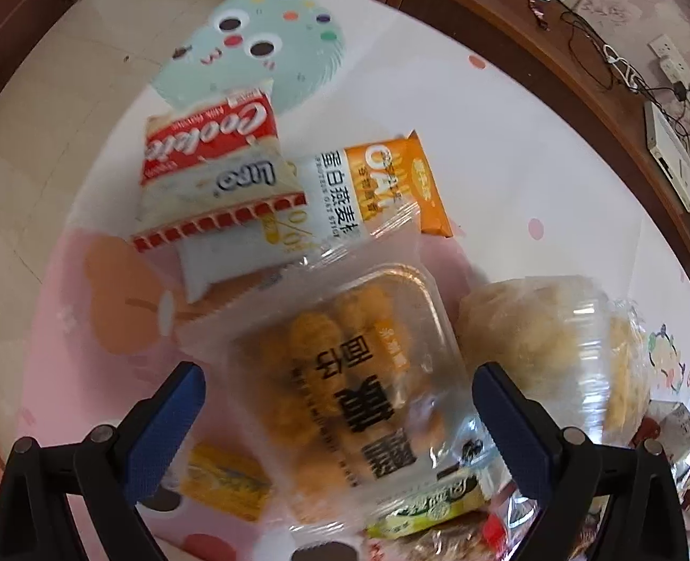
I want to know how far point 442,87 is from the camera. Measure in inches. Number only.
6.0
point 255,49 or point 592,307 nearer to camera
point 592,307
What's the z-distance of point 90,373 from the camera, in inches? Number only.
4.8
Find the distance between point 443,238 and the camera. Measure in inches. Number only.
5.8
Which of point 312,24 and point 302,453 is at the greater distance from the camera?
point 312,24
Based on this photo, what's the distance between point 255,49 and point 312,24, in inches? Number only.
1.5
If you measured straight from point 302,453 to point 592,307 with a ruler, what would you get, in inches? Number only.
5.2
